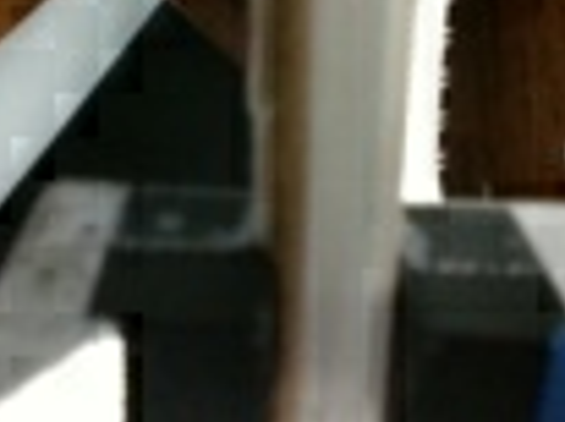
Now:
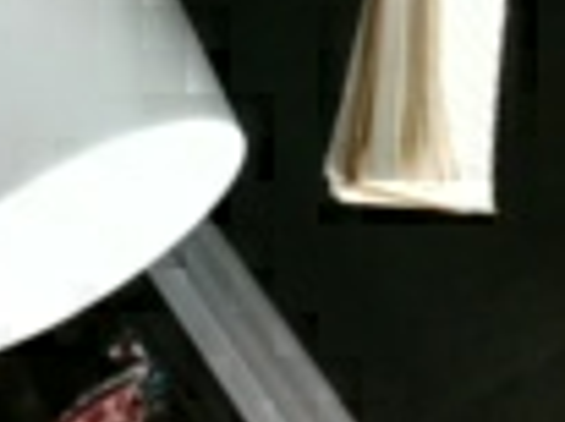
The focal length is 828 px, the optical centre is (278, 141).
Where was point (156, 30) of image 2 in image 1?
out of view
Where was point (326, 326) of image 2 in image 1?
out of view
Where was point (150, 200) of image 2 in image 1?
out of view
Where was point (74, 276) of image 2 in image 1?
out of view
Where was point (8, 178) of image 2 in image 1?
out of view
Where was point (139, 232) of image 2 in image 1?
out of view
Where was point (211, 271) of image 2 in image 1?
out of view
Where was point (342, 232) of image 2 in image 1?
out of view
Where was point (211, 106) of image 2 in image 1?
out of view
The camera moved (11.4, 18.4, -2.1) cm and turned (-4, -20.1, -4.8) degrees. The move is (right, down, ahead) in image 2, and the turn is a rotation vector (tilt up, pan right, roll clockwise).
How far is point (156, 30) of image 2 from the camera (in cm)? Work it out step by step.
Same point in image 1: out of view, so can't triangulate
Depth by eye ~ 26.0 cm
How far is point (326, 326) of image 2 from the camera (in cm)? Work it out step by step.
Same point in image 1: out of view, so can't triangulate
Depth by eye ~ 72.2 cm
